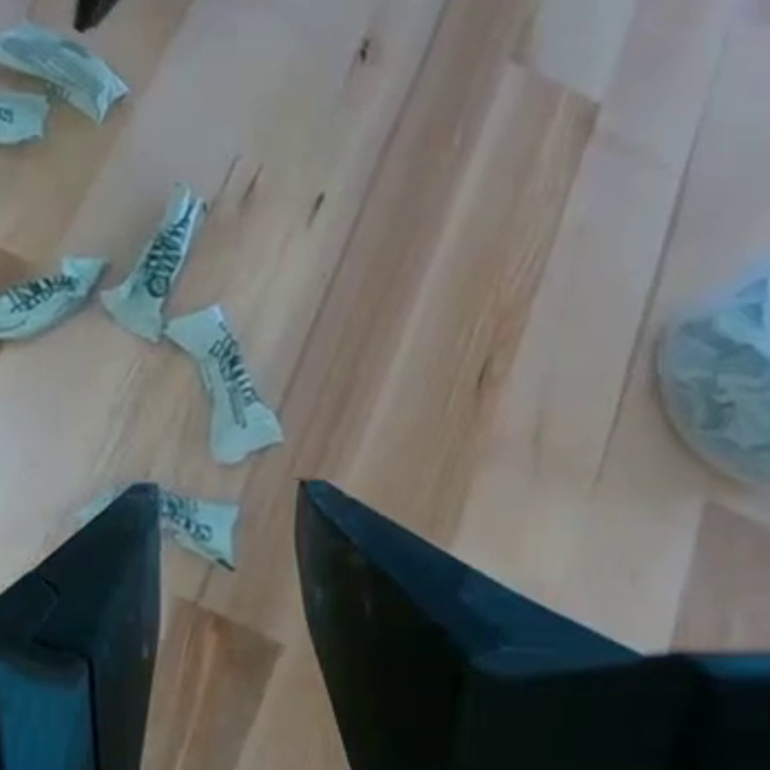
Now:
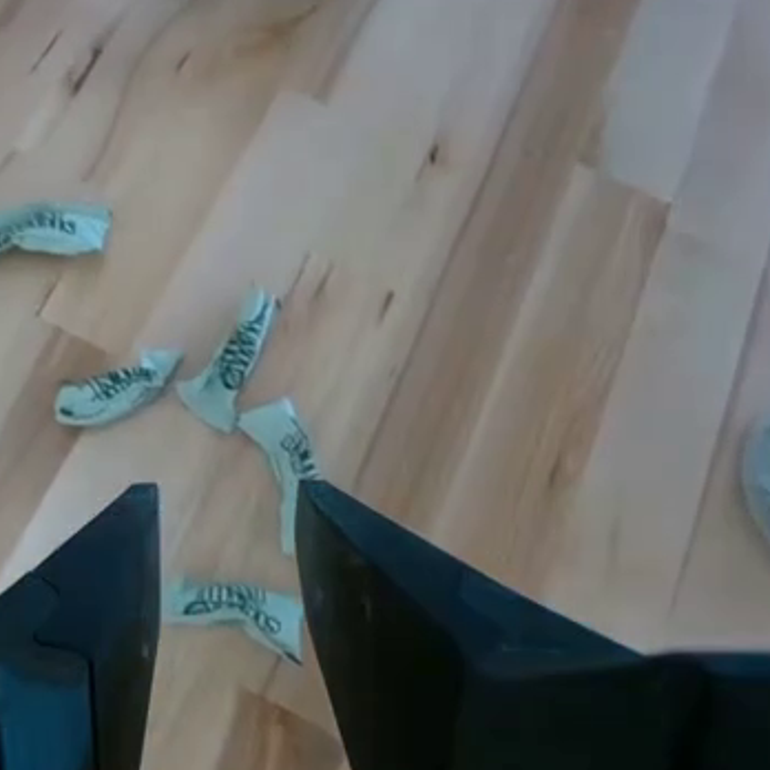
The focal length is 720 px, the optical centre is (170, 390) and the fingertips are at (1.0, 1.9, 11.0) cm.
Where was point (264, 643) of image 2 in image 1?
[195, 551]
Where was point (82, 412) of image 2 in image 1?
[2, 325]
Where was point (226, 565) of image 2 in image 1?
[157, 474]
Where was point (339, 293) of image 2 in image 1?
[269, 194]
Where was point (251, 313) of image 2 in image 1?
[175, 217]
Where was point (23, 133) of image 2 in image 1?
out of view
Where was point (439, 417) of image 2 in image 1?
[370, 321]
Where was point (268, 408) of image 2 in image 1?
[197, 315]
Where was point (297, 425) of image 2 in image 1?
[227, 332]
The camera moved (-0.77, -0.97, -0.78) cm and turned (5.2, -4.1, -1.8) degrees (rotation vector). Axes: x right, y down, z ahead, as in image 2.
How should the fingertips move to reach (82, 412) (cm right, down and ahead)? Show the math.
In image 1: (2, 325)
Lens distortion: small
Corrected for the turn = (2, 325) rotated by (-5.2, 4.1, 1.8) degrees = (57, 387)
Parallax in x = 57 - 82 = -25 px
Pixels from centre = 57 - 170 = -113 px
Depth = (focal length · move right - pixels from centre · move ahead) / parallax = (720 · (-0.77) - (-113) · (-0.78)) / (-25) = (-554.4 - 88.14) / (-25) = -642.54 / (-25) = 25.7 cm
Right of the camera = (x - centre x) · depth / focal length = (82 - 170) · 25.7 / 720 = -3.1 cm
Down from the camera = (y - centre y) · depth / focal length = (412 - 390) · 25.7 / 720 = 0.8 cm
Offset = (right, down, depth) - fingertips = (-3.1, 0.8, 25.7) - (1.0, 1.9, 11.0) = (-4.1, -1.1, 14.7) cm
Would closing now pinch that exact spot? no
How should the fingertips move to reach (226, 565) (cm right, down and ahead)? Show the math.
In image 1: (157, 474)
Lens distortion: small
Corrected for the turn = (157, 474) rotated by (-5.2, 4.1, 1.8) degrees = (205, 542)
Parallax in y = 542 - 565 = -23 px
Pixels from centre = 542 - 390 = 152 px
Depth = (focal length · move down - pixels from centre · move ahead) / parallax = (720 · (-0.97) - 152 · (-0.78)) / (-23) = (-698.4 - (-118.56)) / (-23) = -579.84 / (-23) = 25.2 cm
Right of the camera = (x - centre x) · depth / focal length = (226 - 170) · 25.2 / 720 = 2.0 cm
Down from the camera = (y - centre y) · depth / focal length = (565 - 390) · 25.2 / 720 = 6.1 cm
Offset = (right, down, depth) - fingertips = (2.0, 6.1, 25.2) - (1.0, 1.9, 11.0) = (1.0, 4.2, 14.2) cm
Would closing now pinch that exact spot? no
